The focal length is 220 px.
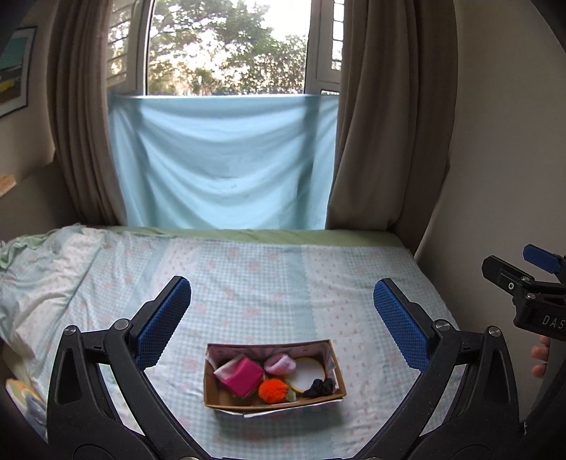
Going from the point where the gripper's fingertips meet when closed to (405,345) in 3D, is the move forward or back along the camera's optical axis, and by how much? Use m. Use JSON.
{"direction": "back", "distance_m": 0.057}

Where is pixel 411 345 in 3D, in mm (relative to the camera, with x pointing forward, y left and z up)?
(68, -54, -55)

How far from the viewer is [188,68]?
83.9 centimetres

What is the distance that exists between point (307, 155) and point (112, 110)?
1146 mm

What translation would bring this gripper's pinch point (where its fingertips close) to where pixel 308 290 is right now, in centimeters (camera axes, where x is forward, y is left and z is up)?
(61.9, -9.0, -23.2)

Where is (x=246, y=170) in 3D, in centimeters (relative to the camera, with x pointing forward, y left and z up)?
(110.6, 19.5, 23.9)

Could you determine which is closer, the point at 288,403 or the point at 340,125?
the point at 288,403

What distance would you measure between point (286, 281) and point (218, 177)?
2.154ft

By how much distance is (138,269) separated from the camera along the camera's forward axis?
0.745 metres

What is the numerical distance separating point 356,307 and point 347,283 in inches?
4.29

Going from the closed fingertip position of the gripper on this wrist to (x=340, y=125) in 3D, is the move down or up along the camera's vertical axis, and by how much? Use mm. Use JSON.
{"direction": "up", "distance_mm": 435}

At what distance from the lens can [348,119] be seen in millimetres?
822

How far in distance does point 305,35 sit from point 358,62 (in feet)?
1.191

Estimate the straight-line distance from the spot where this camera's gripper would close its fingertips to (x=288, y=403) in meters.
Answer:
0.455

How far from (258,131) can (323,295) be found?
797mm

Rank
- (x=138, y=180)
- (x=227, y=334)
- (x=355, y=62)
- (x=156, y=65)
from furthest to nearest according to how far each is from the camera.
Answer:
(x=138, y=180) → (x=156, y=65) → (x=355, y=62) → (x=227, y=334)

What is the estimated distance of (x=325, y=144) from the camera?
1.062 meters

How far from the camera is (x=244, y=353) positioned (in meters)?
0.479

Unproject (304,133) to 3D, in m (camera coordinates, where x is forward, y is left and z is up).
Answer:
(1.031, -0.104, 0.410)

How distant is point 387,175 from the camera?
2.907ft

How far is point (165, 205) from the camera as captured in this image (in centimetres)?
117.8

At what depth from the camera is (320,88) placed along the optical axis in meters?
0.928

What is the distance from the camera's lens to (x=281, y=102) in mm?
948

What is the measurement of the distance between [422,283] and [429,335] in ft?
2.953

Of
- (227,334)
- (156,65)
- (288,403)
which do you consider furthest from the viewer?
(156,65)

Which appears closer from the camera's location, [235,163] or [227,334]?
[227,334]

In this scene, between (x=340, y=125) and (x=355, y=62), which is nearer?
(x=355, y=62)
